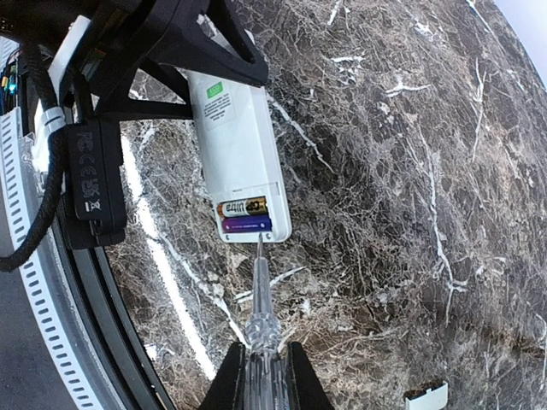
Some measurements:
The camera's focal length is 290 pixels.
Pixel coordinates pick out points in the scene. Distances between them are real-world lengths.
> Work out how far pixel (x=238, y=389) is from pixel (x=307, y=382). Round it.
2 cm
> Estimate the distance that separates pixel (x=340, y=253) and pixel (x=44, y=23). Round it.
28 cm
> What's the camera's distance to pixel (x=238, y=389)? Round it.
6 cm
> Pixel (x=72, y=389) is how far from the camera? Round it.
24 cm
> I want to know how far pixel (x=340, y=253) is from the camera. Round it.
27 cm
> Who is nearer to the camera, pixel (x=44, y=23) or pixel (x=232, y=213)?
Pixel (x=44, y=23)
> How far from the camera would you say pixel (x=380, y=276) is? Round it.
27 cm
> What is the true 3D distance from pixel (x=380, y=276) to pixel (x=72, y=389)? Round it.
37 cm
